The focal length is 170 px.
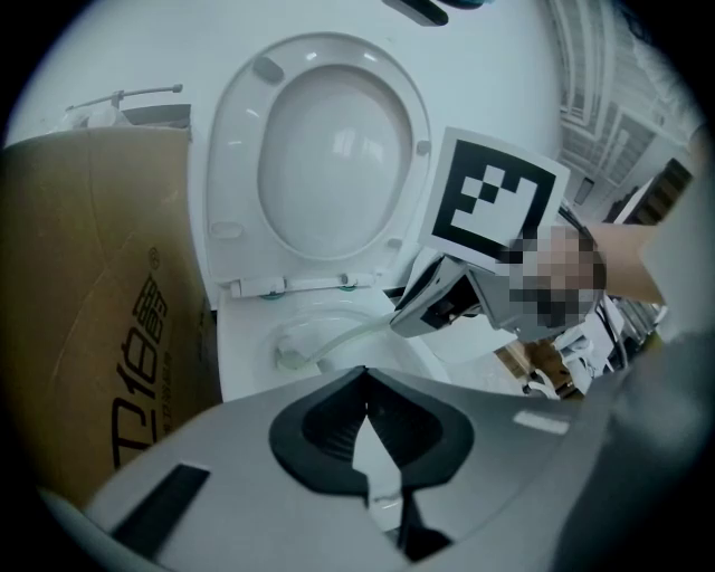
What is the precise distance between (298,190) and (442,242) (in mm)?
219

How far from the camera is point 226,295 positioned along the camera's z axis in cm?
25.1

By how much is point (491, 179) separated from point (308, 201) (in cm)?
23.6

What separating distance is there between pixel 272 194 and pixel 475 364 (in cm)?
129.1

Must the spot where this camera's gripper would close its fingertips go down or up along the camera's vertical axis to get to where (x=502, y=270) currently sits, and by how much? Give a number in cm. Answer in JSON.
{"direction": "up", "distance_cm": 6.1}

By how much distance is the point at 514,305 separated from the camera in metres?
0.078

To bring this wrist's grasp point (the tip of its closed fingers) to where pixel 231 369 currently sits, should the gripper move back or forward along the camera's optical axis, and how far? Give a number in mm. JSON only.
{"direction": "forward", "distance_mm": 68}

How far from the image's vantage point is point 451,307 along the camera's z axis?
12.7cm

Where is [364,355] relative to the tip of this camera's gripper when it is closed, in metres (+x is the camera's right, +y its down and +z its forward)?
(0.006, 0.127, 0.301)

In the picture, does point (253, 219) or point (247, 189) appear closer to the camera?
point (247, 189)

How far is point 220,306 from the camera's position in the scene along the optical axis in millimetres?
236

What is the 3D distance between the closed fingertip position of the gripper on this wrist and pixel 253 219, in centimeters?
22.1

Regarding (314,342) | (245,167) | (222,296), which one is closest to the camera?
(245,167)

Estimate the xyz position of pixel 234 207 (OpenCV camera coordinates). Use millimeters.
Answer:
(-156, -97, 171)

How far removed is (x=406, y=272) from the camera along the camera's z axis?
98.7 cm

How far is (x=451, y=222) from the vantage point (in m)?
0.081

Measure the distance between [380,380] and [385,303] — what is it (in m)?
0.325

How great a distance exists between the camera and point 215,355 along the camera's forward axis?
42.4cm

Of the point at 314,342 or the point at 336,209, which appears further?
the point at 314,342

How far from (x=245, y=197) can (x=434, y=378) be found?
1.366 ft

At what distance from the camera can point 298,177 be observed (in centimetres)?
20.7

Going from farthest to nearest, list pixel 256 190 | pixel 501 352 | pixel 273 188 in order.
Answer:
pixel 501 352 > pixel 273 188 > pixel 256 190

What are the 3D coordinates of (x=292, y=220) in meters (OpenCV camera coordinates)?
(-0.103, -0.099, 0.239)

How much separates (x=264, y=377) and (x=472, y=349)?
35.42 inches

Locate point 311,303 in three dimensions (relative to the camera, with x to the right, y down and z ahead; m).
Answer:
(-0.096, 0.036, 0.327)

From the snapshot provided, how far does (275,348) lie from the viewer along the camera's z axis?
307 mm

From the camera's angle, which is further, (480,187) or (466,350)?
(466,350)
